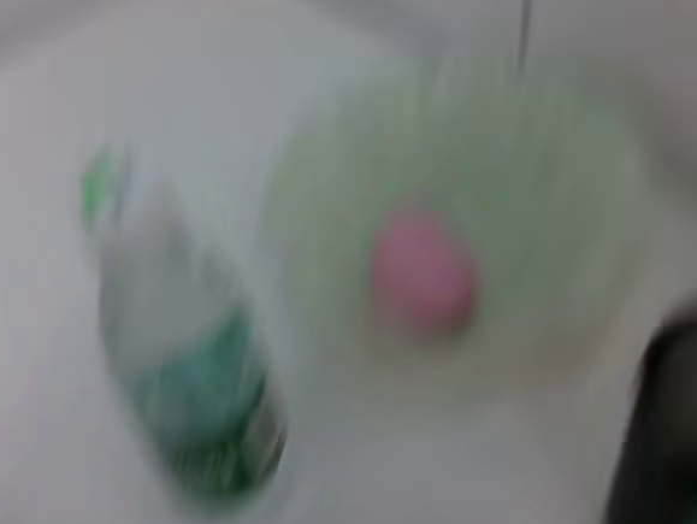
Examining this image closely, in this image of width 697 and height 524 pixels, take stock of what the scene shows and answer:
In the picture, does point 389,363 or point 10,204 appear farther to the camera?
point 10,204

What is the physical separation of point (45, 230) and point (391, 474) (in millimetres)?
285

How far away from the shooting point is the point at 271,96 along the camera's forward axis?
0.53m

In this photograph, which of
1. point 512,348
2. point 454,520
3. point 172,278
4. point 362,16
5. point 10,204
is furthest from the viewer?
point 362,16

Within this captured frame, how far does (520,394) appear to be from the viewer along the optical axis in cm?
36.0

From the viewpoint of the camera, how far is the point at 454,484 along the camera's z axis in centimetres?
33.7

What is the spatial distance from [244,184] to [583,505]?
0.28 meters

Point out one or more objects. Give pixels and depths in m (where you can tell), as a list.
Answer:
- pen holder (679, 437)
- bottle (199, 389): 0.281 m
- plate (548, 159): 0.433 m

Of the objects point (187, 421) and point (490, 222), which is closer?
point (187, 421)

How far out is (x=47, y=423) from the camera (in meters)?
0.39

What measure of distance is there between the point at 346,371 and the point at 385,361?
0.071 ft

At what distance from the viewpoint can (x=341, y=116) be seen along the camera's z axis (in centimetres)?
47.4

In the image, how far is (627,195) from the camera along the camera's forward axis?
419 millimetres

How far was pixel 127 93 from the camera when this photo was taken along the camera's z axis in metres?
0.56

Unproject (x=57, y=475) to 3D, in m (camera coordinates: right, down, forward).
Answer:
(-0.147, 0.107, 0.373)

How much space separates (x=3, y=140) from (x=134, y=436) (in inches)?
11.26

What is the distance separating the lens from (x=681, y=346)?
10.65 inches

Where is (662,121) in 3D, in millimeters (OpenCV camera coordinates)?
(195, -88, 454)
